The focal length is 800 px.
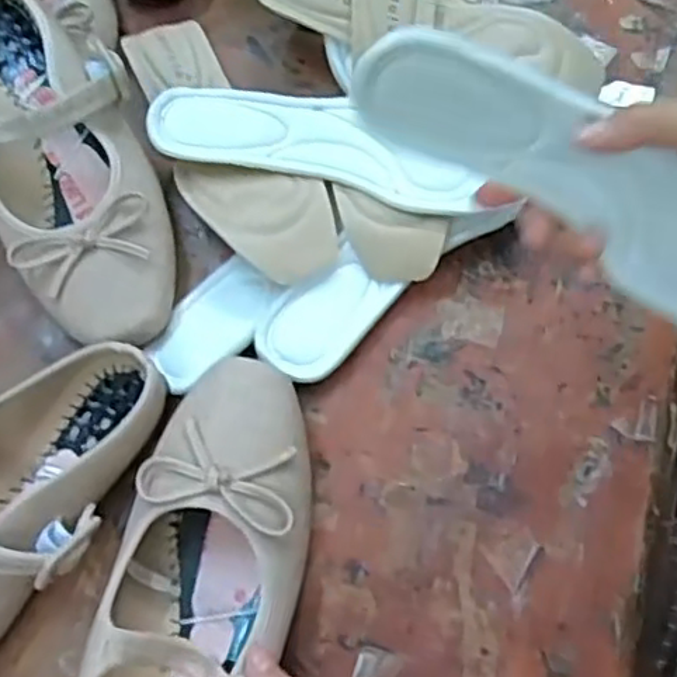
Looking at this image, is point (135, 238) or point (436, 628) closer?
point (436, 628)

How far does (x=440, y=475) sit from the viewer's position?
0.429 metres

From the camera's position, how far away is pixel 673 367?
43.8 centimetres

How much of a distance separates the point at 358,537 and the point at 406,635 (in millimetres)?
53

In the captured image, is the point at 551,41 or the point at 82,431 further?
the point at 551,41

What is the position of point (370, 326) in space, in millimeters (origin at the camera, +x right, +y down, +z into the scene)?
(18, -7, 458)

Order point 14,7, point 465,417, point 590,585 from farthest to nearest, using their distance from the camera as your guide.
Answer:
point 14,7 > point 465,417 > point 590,585

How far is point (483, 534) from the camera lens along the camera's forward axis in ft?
1.364

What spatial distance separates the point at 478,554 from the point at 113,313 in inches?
9.23

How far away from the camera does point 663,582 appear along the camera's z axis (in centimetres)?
46.6

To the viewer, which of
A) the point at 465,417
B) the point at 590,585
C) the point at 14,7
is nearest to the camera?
the point at 590,585

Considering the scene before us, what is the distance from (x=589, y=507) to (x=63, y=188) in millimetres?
355

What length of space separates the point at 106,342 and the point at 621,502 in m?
0.286

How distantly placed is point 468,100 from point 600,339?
0.192 m

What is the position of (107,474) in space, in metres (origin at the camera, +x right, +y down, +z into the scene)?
(-0.115, 0.067, 0.421)

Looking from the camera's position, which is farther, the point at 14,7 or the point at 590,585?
the point at 14,7

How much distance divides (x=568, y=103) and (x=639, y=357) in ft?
0.601

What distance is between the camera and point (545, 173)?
0.335 metres

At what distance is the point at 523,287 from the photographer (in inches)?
18.38

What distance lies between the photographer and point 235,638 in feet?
1.316

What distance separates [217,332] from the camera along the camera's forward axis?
463 mm

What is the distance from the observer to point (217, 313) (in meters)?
0.469

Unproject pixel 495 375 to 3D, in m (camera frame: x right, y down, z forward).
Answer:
(0.088, 0.021, 0.449)
